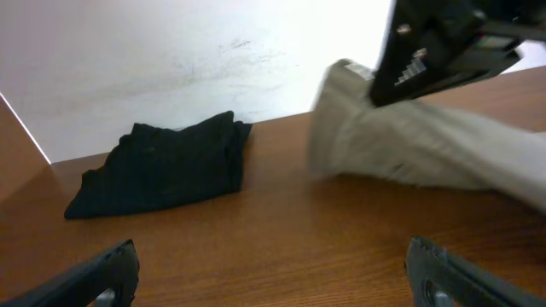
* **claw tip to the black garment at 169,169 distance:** 42.8 cm
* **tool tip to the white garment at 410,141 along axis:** 20.0 cm
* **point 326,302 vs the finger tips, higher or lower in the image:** lower
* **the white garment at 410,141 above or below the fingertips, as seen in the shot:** above
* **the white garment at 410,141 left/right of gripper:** right
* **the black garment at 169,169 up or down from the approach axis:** down
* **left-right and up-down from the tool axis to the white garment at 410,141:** right 14.6 cm, down 4.5 cm
